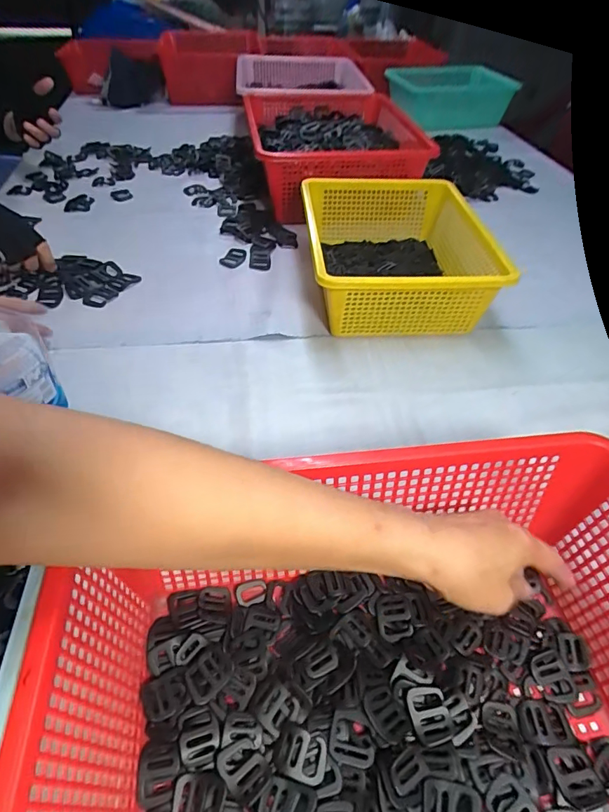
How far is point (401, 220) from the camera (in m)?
0.622
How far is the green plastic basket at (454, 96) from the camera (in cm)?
125.4
